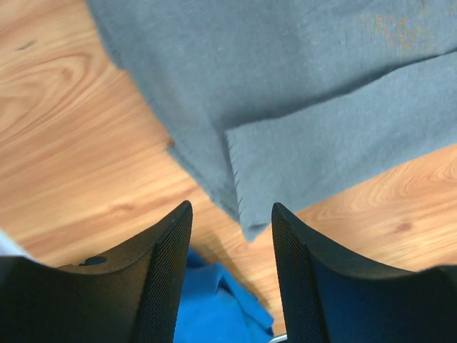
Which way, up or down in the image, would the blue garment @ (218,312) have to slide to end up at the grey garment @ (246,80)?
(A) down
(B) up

B

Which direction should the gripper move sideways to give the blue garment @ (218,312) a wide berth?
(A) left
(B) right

B

